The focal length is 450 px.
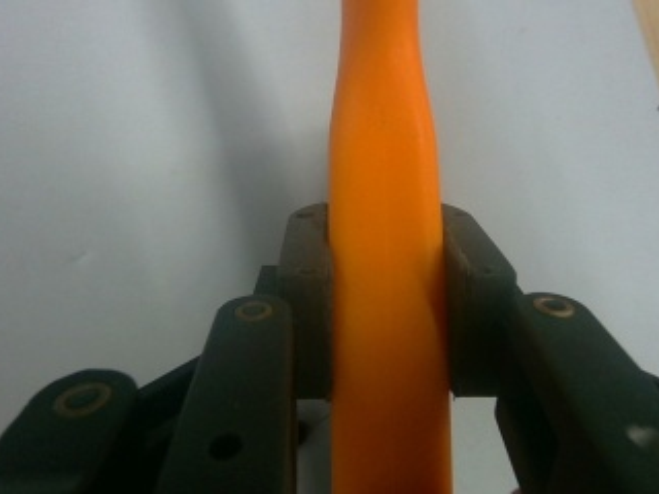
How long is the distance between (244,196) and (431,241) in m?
0.07

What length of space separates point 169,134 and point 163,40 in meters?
0.03

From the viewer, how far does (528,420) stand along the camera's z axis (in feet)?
0.22

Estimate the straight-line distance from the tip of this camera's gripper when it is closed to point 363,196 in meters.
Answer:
0.04

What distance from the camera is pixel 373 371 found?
0.08m

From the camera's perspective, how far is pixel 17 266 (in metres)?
0.12

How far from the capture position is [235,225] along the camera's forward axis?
137mm

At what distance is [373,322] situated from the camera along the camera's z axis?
7.9 cm

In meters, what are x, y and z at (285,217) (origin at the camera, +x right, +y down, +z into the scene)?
(-0.014, -0.009, 0.143)

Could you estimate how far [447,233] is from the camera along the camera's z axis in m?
0.09

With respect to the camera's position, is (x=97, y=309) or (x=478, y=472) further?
(x=478, y=472)

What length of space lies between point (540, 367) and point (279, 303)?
0.04 metres

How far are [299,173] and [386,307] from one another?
0.08 m

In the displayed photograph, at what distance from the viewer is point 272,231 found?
14.1 cm

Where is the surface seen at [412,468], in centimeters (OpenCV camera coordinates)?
(1.5, 3.9, 7.8)

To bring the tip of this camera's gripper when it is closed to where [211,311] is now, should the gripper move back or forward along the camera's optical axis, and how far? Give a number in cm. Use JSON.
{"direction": "forward", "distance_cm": 2.0}

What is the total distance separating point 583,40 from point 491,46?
56 mm

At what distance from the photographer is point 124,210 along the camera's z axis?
128 mm

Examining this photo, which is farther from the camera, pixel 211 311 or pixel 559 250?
pixel 559 250

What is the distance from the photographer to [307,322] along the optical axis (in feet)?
0.25

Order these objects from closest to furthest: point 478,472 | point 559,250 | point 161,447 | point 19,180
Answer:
point 161,447 → point 19,180 → point 478,472 → point 559,250

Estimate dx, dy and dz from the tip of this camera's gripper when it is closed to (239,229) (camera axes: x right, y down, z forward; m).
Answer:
(-0.040, -0.012, 0.026)

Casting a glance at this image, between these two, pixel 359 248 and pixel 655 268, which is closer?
pixel 359 248

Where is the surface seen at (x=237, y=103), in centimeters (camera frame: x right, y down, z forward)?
(-2.9, -4.5, 14.2)

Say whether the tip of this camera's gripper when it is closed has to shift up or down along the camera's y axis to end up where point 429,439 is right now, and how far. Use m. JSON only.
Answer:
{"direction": "down", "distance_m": 0.028}

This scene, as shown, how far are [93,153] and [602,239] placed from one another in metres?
0.20

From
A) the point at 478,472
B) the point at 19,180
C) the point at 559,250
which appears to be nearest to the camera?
the point at 19,180
